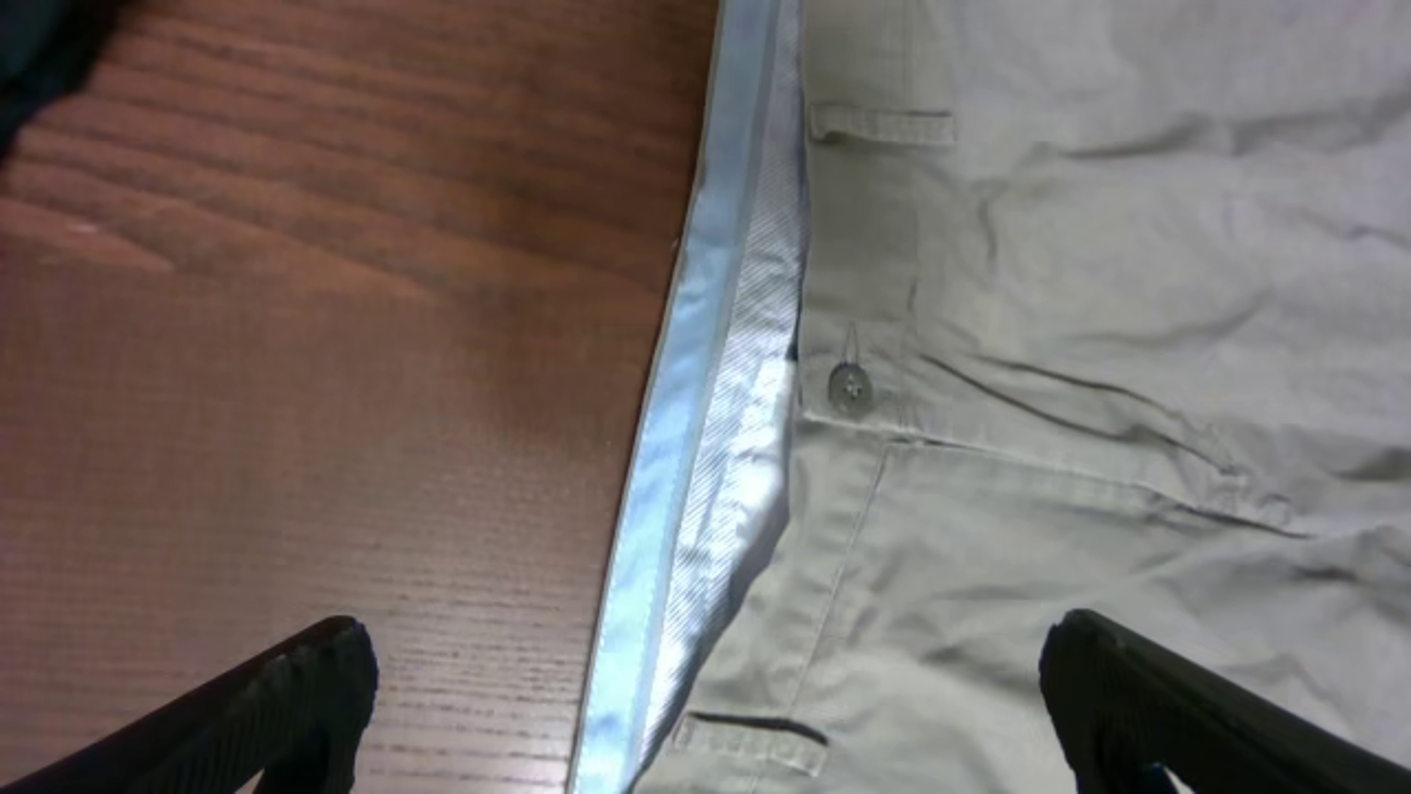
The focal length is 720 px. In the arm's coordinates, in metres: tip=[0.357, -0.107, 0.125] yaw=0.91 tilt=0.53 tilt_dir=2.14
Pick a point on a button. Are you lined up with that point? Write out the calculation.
Button: at (849, 384)
Going straight down, the gripper lands at: (625, 522)
Offset right in the picture: about 0.072 m
Offset up in the picture: about 0.044 m
Picture right, in the arm's axes = (cos(yaw), sin(yaw)) = (cos(0.91), sin(0.91)) = (0.614, 0.790)
Picture up, in the arm's axes = (-sin(yaw), cos(yaw)) = (-0.790, 0.614)
Move = offset right * picture right + offset up * picture up = 0.072 * (0.614, 0.790) + 0.044 * (-0.790, 0.614) = (0.009, 0.084) m
Target = tip + move = (0.357, -0.107) + (0.009, 0.084) = (0.366, -0.023) m
Distance to move = sqrt(0.009^2 + 0.084^2) = 0.084 m
Lined up (within 0.02 m)? 0.084 >= 0.02, so no
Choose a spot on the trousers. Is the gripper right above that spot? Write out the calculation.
Trousers: at (1105, 417)
Going straight down, the gripper lands at: (625, 522)
Offset right in the picture: about 0.167 m
Offset up in the picture: about 0.034 m
Picture right, in the arm's axes = (cos(yaw), sin(yaw)) = (cos(0.91), sin(0.91)) = (0.614, 0.790)
Picture up, in the arm's axes = (-sin(yaw), cos(yaw)) = (-0.790, 0.614)
Move = offset right * picture right + offset up * picture up = 0.167 * (0.614, 0.790) + 0.034 * (-0.790, 0.614) = (0.076, 0.153) m
Target = tip + move = (0.357, -0.107) + (0.076, 0.153) = (0.433, 0.046) m
Distance to move = sqrt(0.076^2 + 0.153^2) = 0.171 m
Lined up (within 0.02 m)? 0.171 >= 0.02, so no
